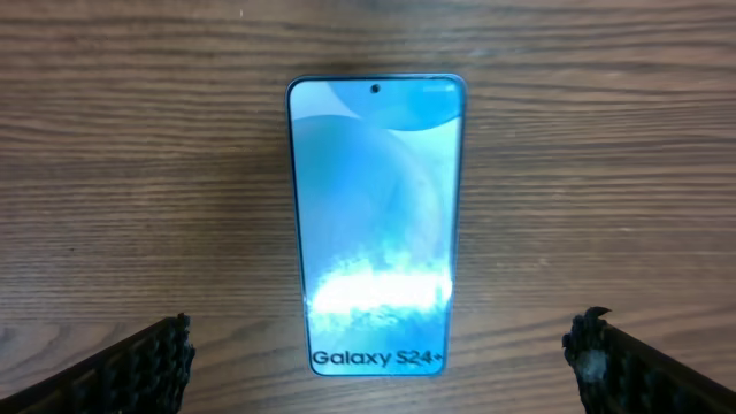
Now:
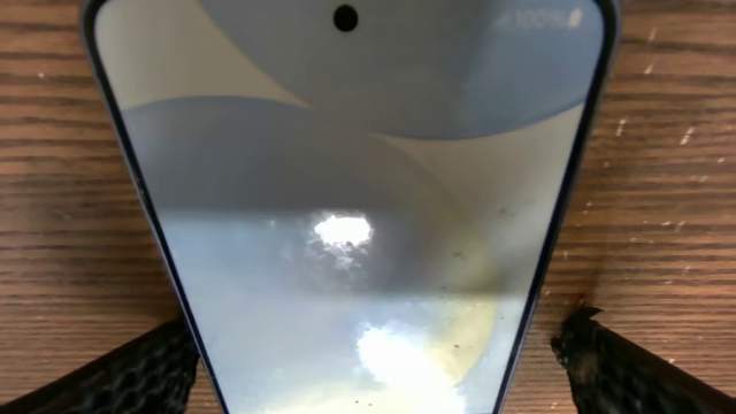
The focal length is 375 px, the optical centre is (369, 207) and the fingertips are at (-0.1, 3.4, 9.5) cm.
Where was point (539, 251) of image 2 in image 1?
[456, 183]
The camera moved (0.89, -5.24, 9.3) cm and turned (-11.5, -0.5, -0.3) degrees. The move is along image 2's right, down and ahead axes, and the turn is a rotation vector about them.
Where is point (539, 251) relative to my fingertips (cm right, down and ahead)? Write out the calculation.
Match in image 1: (456, 183)
Lens distortion: small
Without the rotation = (456, 183) rotated by (11.5, 0.5, 0.3) degrees = (463, 106)
Parallax in y = 106 - 251 = -145 px
Pixels from centre = 106 - 207 = -101 px
Depth = (focal length * move down - pixels from centre * move ahead) / parallax = (375 * (-5.24) - (-101) * 9.3) / (-145) = (-1965 - (-939.3)) / (-145) = -1025.7 / (-145) = 7.1 cm
Right of the camera = (x - centre x) * depth / focal length = (539 - 369) * 7.1 / 375 = 3.2 cm
Down from the camera = (y - centre y) * depth / focal length = (251 - 207) * 7.1 / 375 = 0.8 cm
From the fingertips = (right, down, depth) - fingertips = (3.2, 0.8, 7.1) - (-0.1, 3.4, 9.5) = (3.3, -2.6, -2.4) cm
Would the fingertips close on that exact spot? no
